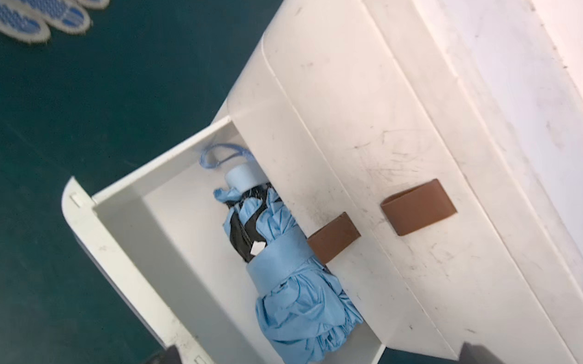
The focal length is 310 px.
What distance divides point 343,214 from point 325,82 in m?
0.09

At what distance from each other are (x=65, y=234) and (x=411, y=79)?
27.8cm

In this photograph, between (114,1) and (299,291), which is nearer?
(299,291)

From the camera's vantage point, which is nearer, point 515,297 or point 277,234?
point 515,297

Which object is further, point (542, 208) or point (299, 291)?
point (299, 291)

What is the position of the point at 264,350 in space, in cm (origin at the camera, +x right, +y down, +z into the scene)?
(-2.5, 15.7, 30.2)

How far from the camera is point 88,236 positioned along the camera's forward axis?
20.2 centimetres

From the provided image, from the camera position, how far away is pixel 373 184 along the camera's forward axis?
199 mm

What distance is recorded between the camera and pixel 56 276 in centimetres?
25.0

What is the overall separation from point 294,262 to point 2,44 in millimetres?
300

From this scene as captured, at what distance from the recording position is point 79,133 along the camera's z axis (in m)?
0.29

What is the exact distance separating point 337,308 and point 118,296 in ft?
0.60

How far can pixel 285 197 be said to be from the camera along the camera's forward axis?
10.73 inches

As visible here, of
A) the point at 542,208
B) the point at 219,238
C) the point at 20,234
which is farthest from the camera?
the point at 219,238

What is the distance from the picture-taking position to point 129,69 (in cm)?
33.0

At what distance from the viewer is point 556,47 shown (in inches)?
10.39

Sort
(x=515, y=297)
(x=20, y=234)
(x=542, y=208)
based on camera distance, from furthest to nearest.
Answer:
(x=20, y=234), (x=515, y=297), (x=542, y=208)

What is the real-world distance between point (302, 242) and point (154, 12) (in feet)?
0.94

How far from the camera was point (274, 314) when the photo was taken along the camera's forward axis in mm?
275

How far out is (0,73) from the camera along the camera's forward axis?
0.906ft

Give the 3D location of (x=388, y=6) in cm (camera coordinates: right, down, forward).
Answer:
(4.6, -7.6, 14.6)

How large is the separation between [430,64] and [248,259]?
22.2 cm

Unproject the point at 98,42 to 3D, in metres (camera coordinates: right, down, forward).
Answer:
(-0.186, -0.125, 0.323)
